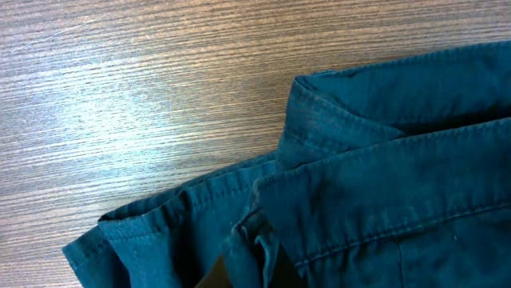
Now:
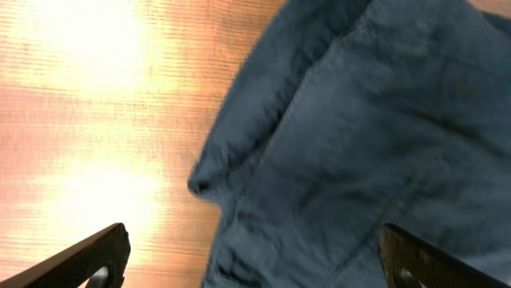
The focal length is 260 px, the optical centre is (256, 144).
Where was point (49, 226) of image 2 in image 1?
out of view
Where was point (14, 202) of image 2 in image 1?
out of view
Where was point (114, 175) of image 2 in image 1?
out of view
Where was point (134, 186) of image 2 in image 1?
out of view
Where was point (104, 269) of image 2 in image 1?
on the gripper
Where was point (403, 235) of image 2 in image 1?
on the gripper
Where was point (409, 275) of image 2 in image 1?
on the gripper
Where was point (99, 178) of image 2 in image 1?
out of view
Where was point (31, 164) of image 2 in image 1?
out of view
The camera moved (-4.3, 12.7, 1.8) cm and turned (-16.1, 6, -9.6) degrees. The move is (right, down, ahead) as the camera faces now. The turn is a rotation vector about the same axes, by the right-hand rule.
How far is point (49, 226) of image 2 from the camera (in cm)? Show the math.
Same point in image 1: out of view, so can't triangulate
Depth by eye ≈ 20.9 cm
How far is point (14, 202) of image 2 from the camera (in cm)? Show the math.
Same point in image 1: out of view, so can't triangulate
Depth by eye ≈ 19.9 cm
